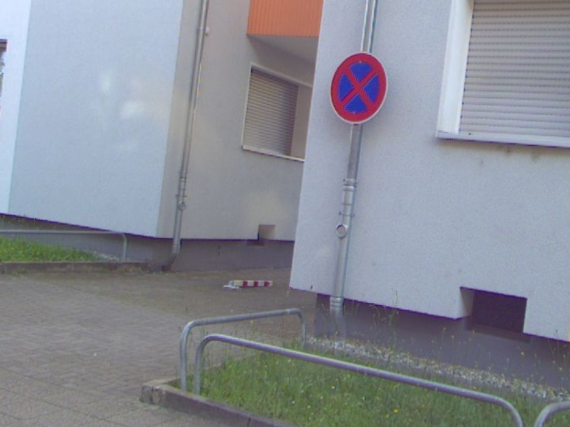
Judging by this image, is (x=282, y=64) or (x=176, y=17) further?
(x=282, y=64)

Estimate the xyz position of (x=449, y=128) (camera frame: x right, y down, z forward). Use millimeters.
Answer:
(1388, -688, 6916)

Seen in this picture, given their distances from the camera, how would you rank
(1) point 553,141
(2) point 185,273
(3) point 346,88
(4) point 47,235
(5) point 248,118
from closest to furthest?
(1) point 553,141 → (3) point 346,88 → (4) point 47,235 → (2) point 185,273 → (5) point 248,118

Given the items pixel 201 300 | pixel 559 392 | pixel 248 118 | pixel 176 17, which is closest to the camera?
pixel 559 392

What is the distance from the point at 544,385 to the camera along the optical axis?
20.8ft

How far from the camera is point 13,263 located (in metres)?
10.7

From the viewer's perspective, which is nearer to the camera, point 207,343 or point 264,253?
point 207,343

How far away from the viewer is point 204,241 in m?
13.2

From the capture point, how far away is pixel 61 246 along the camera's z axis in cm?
1320

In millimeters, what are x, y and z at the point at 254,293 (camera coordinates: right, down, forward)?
(-404, 1053, 11511)

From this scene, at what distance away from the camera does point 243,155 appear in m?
13.7

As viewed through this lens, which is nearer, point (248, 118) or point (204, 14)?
point (204, 14)

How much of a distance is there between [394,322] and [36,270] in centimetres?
546

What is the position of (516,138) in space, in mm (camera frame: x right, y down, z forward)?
(1917, -599, 6759)

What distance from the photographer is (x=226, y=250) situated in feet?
45.6

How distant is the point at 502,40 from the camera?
6.88 m

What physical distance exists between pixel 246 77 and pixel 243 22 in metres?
0.83

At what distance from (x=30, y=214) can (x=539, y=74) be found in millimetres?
9024

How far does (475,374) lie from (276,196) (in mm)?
8395

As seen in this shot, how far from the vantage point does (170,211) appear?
40.1 ft

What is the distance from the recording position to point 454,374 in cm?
658

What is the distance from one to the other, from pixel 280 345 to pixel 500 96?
292 cm

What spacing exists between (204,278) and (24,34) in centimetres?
471
